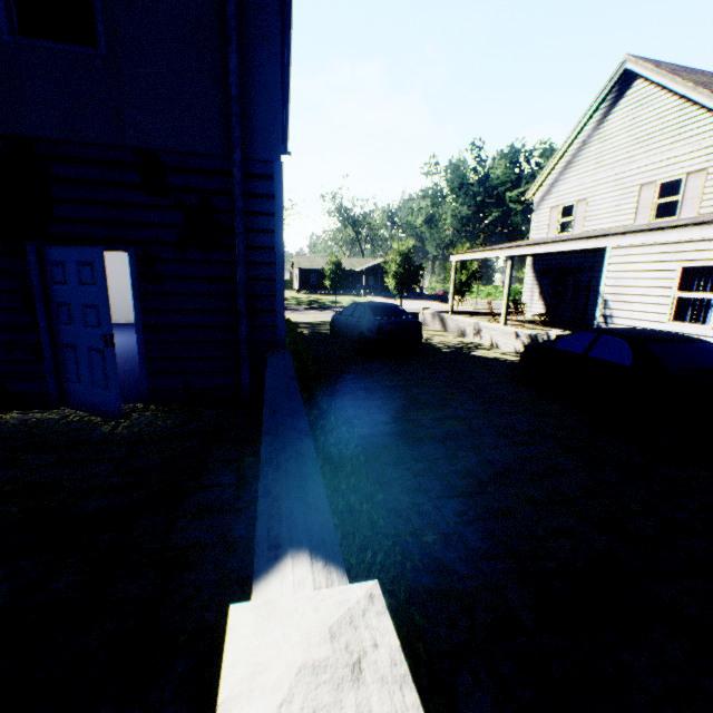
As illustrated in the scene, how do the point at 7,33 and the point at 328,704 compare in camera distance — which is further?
the point at 7,33

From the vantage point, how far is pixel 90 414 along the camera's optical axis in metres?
4.88

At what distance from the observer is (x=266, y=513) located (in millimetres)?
1724

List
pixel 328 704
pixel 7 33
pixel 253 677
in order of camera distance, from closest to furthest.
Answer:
pixel 328 704, pixel 253 677, pixel 7 33

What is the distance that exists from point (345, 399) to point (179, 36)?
6.02 metres

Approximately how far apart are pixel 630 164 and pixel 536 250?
255 inches

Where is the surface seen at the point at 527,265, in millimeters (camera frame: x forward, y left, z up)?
(21422, -10276, 5456)

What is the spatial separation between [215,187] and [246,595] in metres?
4.84

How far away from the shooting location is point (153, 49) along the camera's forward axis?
14.6 feet

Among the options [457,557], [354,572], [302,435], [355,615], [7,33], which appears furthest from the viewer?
[7,33]

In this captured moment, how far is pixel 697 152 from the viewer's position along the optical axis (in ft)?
42.0

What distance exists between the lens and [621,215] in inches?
616

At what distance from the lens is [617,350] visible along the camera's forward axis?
6.29m

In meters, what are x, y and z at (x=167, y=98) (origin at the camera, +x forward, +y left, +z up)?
(4.57, 2.42, 3.31)

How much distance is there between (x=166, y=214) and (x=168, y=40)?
207 cm

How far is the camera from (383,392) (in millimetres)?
7848

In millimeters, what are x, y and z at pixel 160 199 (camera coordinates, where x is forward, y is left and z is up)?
(4793, 2629, 2104)

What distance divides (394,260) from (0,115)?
101 feet

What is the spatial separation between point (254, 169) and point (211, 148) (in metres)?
0.60

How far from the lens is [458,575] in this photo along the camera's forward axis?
301cm

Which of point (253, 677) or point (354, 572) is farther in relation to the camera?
point (354, 572)

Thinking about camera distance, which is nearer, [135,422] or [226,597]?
[226,597]

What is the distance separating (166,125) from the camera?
4.63 meters
